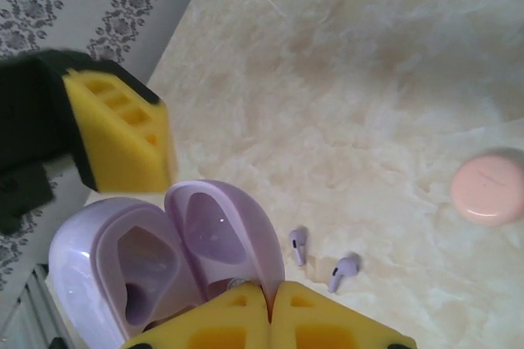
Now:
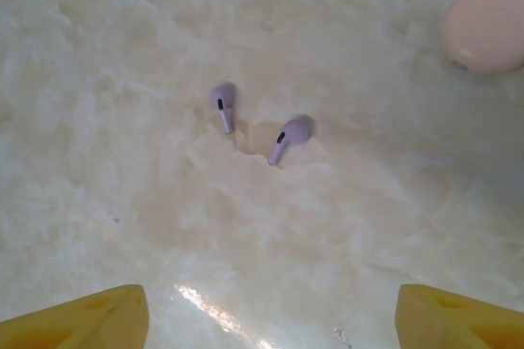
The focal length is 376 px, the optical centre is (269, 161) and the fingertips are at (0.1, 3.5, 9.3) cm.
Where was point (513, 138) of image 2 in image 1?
[520, 280]
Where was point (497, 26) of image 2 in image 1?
[488, 190]
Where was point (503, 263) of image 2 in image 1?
out of view
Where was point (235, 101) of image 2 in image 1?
[307, 240]
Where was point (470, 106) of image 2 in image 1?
[481, 251]
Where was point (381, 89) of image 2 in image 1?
[411, 235]
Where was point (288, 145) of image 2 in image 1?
[342, 277]
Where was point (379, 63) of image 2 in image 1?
[410, 214]
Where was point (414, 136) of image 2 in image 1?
[438, 274]
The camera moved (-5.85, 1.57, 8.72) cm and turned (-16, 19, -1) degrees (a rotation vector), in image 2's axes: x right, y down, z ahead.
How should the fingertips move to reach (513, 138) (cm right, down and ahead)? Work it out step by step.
Same point in image 1: (520, 280)
Lens distortion: small
Without the rotation = (520, 280) rotated by (16, -19, 1) degrees = (360, 165)
Shift in x = 360 − 513 = -153 px
Pixels from centre = 360 − 269 = 91 px
Depth = (focal length × move right − pixels from centre × move ahead) / shift = (376 × (-5.85) − 91 × 8.72) / (-153) = (-2199.6 − 793.52) / (-153) = -2993.12 / (-153) = 19.6 cm
Right of the camera = (x − centre x) × depth / focal length = (513 − 269) × 19.6 / 376 = 12.7 cm
Down from the camera = (y − centre y) × depth / focal length = (138 − 161) × 19.6 / 376 = -1.2 cm
Offset = (right, down, depth) − fingertips = (12.7, -1.2, 19.6) − (0.1, 3.5, 9.3) = (12.6, -4.7, 10.3) cm
Between the fingers? no
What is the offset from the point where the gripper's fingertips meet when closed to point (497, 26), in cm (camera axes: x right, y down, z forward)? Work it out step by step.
Same point in image 1: (488, 190)
Lens distortion: small
Without the rotation = (488, 190) rotated by (16, -19, 1) degrees = (345, 88)
Shift in x = 345 − 497 = -152 px
Pixels from centre = 345 − 269 = 76 px
Depth = (focal length × move right − pixels from centre × move ahead) / shift = (376 × (-5.85) − 76 × 8.72) / (-152) = (-2199.6 − 662.72) / (-152) = -2862.32 / (-152) = 18.8 cm
Right of the camera ≈ 11.6 cm
Down from the camera ≈ -6.9 cm
Offset = (right, down, depth) − fingertips = (11.6, -6.9, 18.8) − (0.1, 3.5, 9.3) = (11.5, -10.4, 9.5) cm
Between the fingers? no
